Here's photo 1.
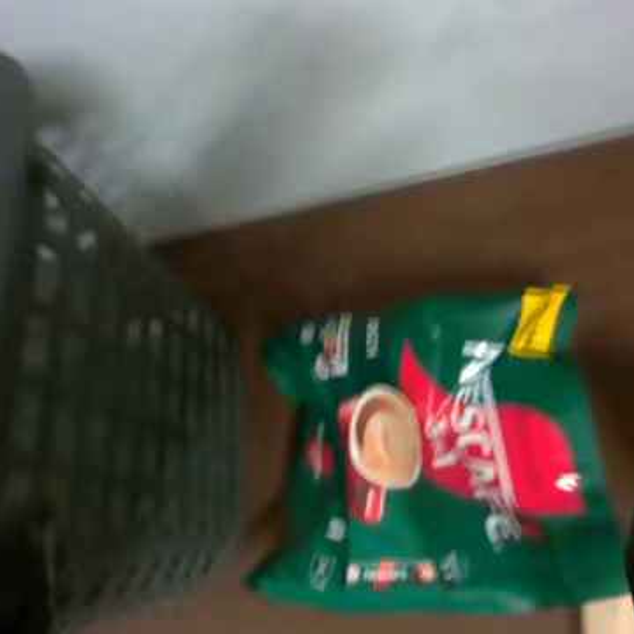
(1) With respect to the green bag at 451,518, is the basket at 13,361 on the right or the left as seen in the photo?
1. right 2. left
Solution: 2
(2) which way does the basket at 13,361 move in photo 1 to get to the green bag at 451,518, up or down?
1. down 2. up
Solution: 1
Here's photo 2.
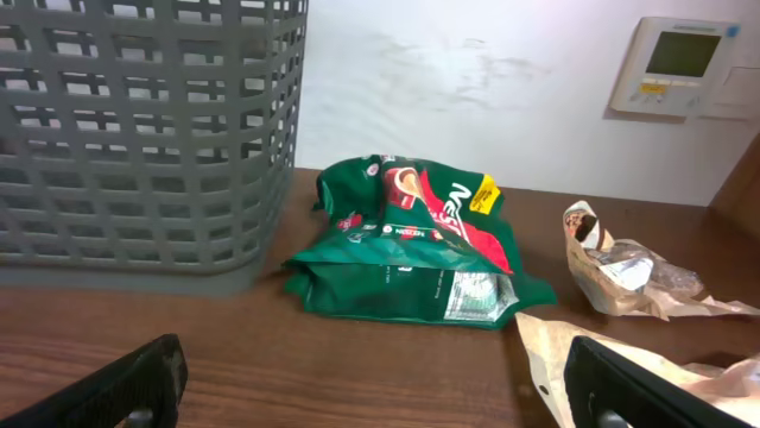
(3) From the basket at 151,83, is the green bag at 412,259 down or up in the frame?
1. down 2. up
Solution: 1
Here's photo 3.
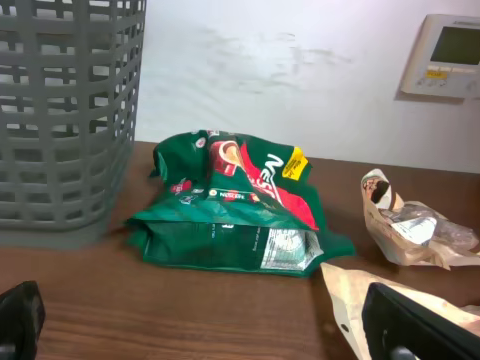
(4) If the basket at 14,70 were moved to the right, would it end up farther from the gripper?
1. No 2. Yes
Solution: 1
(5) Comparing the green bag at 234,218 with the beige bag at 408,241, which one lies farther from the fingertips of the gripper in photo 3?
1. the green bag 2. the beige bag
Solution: 2
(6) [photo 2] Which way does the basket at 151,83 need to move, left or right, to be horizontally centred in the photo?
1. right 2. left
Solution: 1
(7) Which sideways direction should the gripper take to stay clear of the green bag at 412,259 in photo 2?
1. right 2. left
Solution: 2
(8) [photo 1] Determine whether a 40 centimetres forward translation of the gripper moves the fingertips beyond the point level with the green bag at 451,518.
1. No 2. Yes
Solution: 2
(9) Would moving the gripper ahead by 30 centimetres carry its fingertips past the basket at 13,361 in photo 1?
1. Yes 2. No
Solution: 1
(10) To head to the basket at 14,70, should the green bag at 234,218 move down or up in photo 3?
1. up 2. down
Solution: 1
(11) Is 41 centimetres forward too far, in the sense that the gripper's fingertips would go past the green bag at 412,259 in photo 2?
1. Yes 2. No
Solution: 1
